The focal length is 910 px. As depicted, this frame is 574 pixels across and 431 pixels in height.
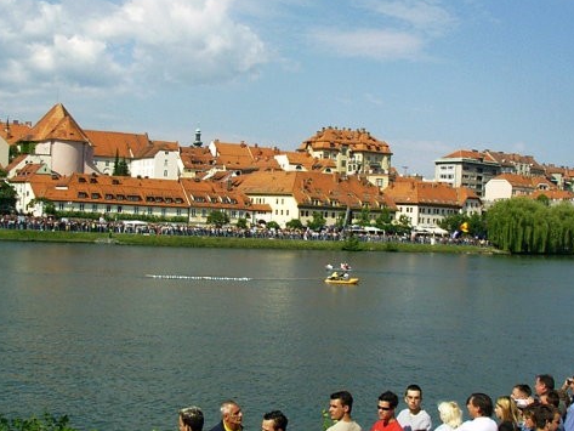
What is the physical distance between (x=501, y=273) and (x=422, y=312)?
34.9 metres

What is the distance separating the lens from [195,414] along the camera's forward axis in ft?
28.1

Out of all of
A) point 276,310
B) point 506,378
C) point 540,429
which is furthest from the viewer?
point 276,310

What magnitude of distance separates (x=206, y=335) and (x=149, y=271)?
29.0 metres

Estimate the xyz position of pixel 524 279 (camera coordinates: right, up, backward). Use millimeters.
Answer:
(18729, -5082, -72865)

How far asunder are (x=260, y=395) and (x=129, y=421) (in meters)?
4.40

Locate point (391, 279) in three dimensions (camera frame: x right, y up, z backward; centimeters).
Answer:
(764, -473, -6737)

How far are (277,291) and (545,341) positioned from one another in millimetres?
18952

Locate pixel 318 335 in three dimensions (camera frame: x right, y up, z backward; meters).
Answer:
(1.23, -4.71, -35.80)

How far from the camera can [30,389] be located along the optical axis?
22.7 m

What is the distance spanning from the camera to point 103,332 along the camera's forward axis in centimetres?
3345

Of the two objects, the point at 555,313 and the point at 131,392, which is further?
the point at 555,313

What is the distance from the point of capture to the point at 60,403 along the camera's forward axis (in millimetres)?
21137

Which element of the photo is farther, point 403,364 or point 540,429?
point 403,364

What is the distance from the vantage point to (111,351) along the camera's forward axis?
29.1 metres

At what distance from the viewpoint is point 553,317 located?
46.8 metres

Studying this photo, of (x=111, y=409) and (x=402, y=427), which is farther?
(x=111, y=409)

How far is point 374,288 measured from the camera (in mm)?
59711

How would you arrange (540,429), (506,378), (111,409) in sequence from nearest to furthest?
(540,429) < (111,409) < (506,378)

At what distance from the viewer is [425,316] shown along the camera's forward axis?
147 feet

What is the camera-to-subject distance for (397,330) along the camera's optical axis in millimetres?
38516

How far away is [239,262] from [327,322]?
37.9 m

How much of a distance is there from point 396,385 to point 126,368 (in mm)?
7683
